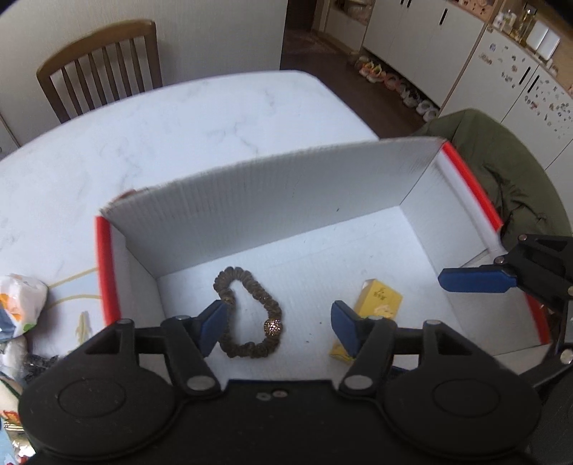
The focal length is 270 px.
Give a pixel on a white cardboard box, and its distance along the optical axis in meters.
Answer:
(272, 200), 0.194 meters

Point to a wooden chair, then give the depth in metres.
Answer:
(100,78), 0.661 metres

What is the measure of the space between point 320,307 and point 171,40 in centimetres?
108.2

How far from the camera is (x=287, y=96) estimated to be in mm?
364

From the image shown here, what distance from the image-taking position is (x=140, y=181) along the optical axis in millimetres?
270

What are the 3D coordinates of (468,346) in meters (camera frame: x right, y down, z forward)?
(0.063, 0.034, 0.068)

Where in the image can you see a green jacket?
[508,179]

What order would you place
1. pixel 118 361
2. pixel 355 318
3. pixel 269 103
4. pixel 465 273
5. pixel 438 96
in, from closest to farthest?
1. pixel 118 361
2. pixel 355 318
3. pixel 465 273
4. pixel 269 103
5. pixel 438 96

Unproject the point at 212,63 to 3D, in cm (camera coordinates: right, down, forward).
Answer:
(-29.0, -76.8, 92.3)

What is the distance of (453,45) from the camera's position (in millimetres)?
1096

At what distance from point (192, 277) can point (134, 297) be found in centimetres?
8.2

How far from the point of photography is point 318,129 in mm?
335

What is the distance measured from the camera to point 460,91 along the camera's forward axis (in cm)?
125.6

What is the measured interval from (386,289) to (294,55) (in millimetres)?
2376

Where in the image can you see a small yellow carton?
(379, 299)

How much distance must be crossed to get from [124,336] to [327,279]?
0.618 feet

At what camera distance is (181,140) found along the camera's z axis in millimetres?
303

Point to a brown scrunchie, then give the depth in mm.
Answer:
(246,315), 217 mm

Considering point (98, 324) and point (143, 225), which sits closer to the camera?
point (143, 225)

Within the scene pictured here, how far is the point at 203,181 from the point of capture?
150 mm

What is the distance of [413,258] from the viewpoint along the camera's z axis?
26.0 cm

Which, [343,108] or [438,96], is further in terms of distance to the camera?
[438,96]
